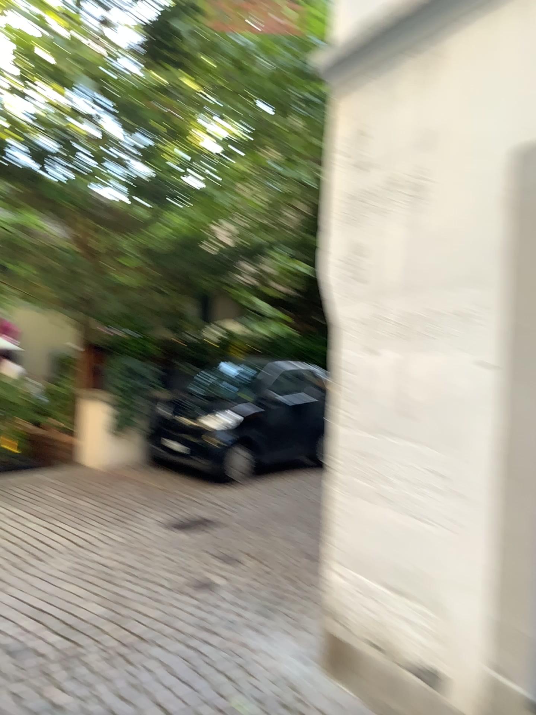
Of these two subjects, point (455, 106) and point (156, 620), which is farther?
point (156, 620)

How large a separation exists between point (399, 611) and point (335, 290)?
54.3 inches

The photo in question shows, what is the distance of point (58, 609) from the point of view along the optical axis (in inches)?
132

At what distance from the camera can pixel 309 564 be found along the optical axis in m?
4.29

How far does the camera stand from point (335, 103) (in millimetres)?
2842

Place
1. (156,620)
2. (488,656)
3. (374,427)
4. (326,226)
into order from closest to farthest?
(488,656)
(374,427)
(326,226)
(156,620)

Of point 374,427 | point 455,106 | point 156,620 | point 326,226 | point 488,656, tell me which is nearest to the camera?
point 488,656

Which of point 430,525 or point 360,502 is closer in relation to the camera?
point 430,525

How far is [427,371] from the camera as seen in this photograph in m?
2.28

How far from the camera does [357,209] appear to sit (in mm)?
2682

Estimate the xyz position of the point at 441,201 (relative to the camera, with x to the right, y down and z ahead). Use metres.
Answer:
(0.66, -0.56, 2.27)

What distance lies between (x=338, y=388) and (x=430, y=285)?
666 millimetres

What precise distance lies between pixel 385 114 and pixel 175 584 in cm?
298

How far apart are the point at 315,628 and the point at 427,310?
1.83m

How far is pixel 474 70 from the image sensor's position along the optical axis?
7.08 feet

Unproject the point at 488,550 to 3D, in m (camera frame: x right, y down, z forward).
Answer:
(0.74, 0.67, 2.00)

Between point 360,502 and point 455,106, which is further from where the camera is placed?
point 360,502

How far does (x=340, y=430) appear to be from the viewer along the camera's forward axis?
268 cm

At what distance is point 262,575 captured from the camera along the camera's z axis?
4000 mm

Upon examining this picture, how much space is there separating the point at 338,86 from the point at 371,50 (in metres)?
0.24

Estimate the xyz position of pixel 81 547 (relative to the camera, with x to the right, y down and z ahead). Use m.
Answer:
(-1.39, 1.47, 4.45)

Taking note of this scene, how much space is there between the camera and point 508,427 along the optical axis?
1950 mm

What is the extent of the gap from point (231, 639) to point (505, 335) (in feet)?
6.80
